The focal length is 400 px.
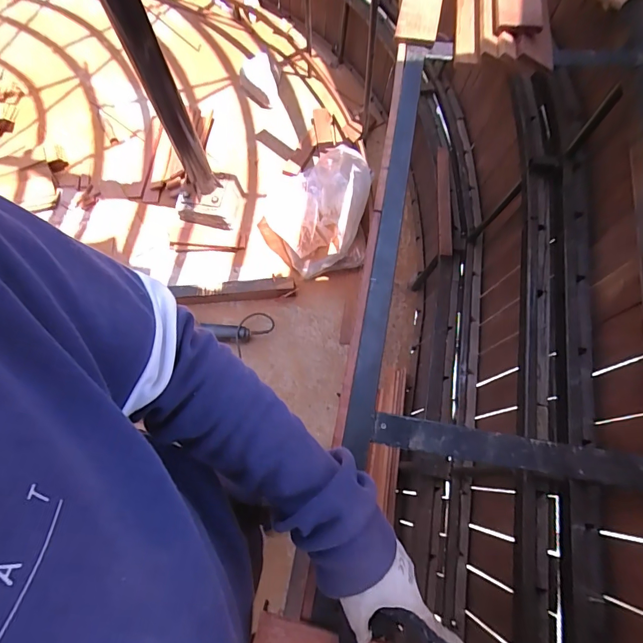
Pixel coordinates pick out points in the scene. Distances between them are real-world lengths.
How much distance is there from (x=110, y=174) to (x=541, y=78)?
1.50 meters

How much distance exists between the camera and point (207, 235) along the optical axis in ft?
4.74

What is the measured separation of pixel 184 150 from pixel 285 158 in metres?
0.47

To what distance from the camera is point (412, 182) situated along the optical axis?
154.2cm

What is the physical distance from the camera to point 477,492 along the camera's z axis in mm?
868

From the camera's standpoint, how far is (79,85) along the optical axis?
5.725ft

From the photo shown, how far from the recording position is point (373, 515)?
338mm

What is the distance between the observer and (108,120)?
5.450 feet

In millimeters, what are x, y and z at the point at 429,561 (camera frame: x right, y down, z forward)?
(236, 523, 869)

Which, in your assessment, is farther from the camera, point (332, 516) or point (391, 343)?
point (391, 343)

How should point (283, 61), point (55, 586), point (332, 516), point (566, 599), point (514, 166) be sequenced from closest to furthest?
point (55, 586) < point (332, 516) < point (566, 599) < point (514, 166) < point (283, 61)

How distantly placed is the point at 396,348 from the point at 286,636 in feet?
3.30

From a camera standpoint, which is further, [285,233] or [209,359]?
[285,233]

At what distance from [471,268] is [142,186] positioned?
4.106ft

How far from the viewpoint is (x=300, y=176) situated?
154.3 cm

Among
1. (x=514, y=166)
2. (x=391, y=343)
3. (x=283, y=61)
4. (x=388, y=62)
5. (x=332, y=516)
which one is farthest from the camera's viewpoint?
(x=283, y=61)

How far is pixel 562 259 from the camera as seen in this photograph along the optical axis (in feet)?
2.52

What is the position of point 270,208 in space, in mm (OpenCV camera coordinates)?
(-197, -433, 1531)

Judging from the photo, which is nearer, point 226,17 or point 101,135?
point 101,135

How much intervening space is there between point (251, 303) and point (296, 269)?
19.5 cm

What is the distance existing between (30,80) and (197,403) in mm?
2186

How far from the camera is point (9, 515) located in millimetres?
163

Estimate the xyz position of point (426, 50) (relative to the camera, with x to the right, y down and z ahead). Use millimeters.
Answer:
(176, -457, 671)
